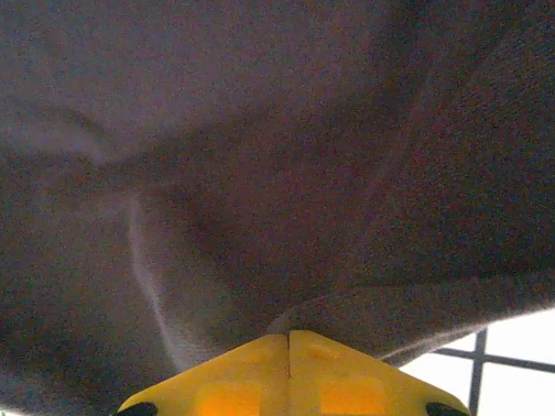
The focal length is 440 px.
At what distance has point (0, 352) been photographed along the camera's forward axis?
248mm

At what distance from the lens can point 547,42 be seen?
11.7cm

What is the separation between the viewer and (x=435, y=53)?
0.439 ft

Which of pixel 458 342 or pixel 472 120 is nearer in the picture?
pixel 472 120

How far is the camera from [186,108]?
16.7cm

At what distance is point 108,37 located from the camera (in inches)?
6.63

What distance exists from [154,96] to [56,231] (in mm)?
95

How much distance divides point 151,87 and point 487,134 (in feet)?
0.400

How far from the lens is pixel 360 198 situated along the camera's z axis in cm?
15.5

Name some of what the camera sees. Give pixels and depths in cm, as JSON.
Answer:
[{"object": "cloth", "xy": [258, 116], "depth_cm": 15.8}]

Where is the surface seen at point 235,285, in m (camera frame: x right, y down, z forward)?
(-0.018, 0.032, 0.181)

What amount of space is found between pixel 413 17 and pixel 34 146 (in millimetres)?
174

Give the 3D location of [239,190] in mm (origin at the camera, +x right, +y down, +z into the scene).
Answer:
(-15, -7, 170)

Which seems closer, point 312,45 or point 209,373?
point 209,373

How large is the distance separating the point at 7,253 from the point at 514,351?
0.806 ft

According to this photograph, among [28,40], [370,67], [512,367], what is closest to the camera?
[370,67]

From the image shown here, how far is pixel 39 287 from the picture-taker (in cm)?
23.4

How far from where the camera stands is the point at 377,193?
0.150 metres
